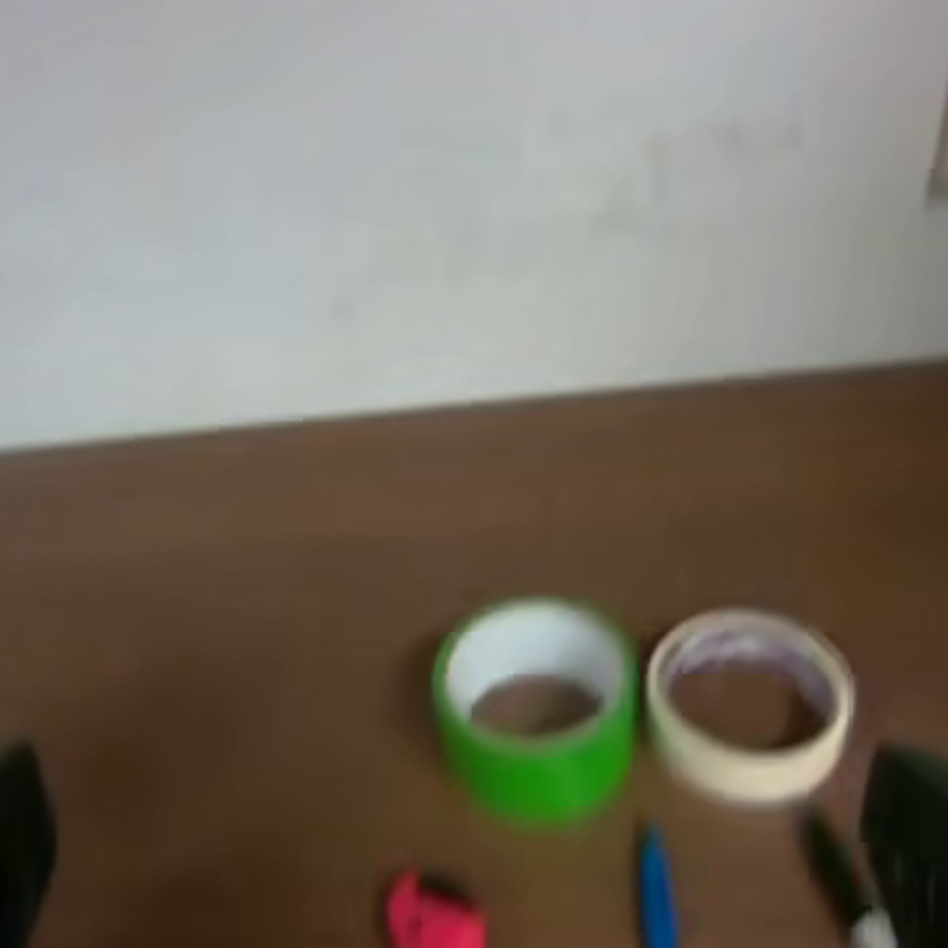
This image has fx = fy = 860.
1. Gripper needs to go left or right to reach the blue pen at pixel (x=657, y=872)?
right
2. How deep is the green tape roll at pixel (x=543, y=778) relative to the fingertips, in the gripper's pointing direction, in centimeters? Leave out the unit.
20.0
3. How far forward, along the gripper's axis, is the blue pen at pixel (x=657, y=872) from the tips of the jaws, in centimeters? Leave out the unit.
17.4
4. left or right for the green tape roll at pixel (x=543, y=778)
right
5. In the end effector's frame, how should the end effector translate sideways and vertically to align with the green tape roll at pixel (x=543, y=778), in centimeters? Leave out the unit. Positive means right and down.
3.2, 19.4
